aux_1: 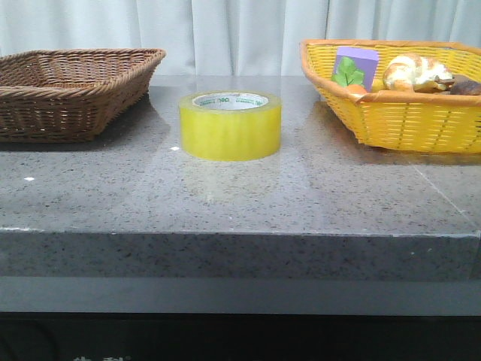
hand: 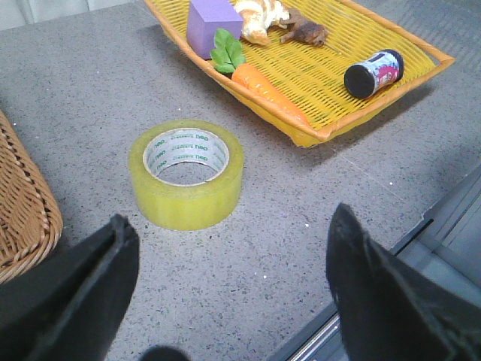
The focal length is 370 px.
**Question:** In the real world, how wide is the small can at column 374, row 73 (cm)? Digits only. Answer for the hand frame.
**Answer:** 4.2

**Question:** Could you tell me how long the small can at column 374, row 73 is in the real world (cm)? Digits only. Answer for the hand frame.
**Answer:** 8.7

